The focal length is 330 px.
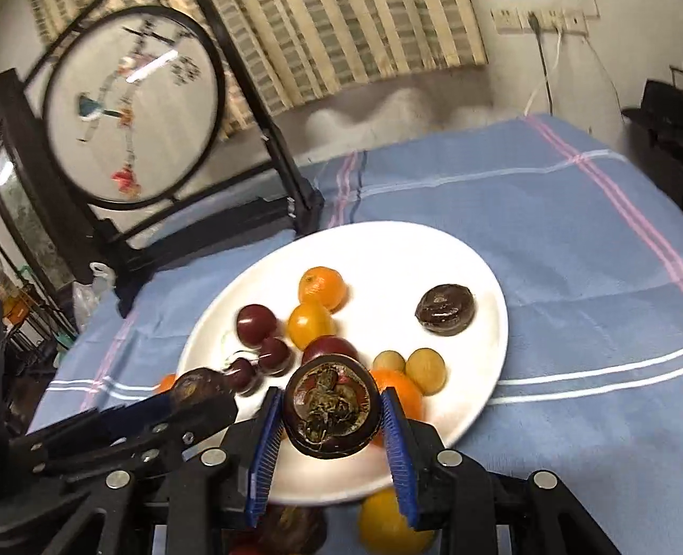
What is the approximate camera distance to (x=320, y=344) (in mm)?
202

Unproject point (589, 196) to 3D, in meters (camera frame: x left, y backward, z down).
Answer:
(-0.274, -0.280, -0.099)

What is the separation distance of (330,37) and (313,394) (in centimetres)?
95.3

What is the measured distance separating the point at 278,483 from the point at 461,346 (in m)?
0.15

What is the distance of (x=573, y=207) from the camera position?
280 mm

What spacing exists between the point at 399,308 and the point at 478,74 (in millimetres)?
934

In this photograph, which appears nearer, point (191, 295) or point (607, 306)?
point (607, 306)

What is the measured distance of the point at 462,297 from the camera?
0.21m

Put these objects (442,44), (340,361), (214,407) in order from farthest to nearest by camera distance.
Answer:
(442,44) > (214,407) > (340,361)

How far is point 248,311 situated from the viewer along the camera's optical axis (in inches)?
10.25

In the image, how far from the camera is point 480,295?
21.7 centimetres

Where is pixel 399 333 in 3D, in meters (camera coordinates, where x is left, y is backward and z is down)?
(-0.044, -0.242, 0.041)

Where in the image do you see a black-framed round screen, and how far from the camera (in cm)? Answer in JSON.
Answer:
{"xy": [134, 106], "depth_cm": 32.6}

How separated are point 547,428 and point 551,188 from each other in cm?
28.5

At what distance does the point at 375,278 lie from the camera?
0.30 m

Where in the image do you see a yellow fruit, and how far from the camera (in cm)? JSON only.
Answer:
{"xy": [392, 526], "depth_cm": 11.6}

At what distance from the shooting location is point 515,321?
216mm

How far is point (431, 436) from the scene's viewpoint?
0.09 m

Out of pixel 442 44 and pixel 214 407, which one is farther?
pixel 442 44
